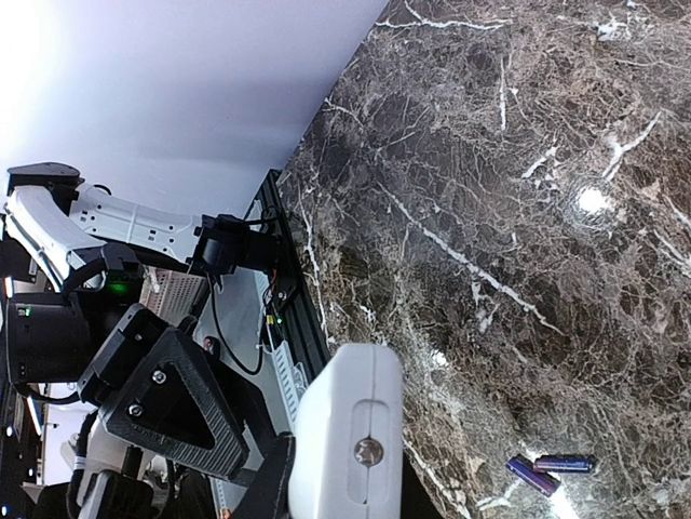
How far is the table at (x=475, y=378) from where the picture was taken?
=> 27.9 cm
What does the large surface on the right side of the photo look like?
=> It is a shiny brown surface with white veins, like marble.
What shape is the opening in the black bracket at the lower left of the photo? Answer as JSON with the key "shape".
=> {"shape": "triangle"}
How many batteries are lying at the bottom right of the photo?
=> There are two batteries.
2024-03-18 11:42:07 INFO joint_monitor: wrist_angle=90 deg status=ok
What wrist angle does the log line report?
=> The log line reports a wrist angle of 90 degrees.
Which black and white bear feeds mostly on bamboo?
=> The giant panda
